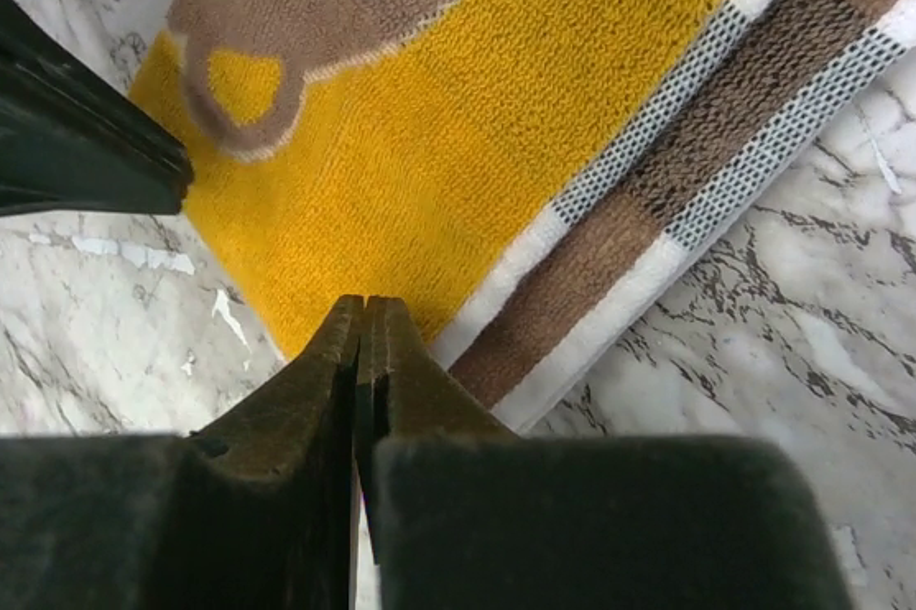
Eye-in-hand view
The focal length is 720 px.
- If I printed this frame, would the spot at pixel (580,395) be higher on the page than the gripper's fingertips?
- no
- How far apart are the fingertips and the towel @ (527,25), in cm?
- 6.5 cm
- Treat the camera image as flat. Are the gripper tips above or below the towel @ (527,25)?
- below
